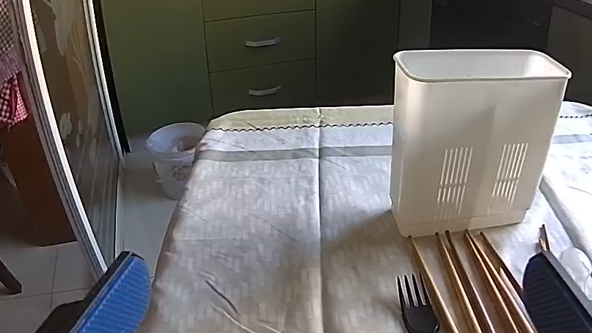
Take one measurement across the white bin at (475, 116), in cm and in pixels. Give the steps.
True span ≈ 16.3 cm
Opposite edges: (476, 228), (483, 49)
Apparent span = √((483 − 476)² + (228 − 49)²) = 179 px
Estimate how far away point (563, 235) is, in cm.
39.4
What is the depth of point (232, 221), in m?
0.422
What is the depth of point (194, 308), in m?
0.324
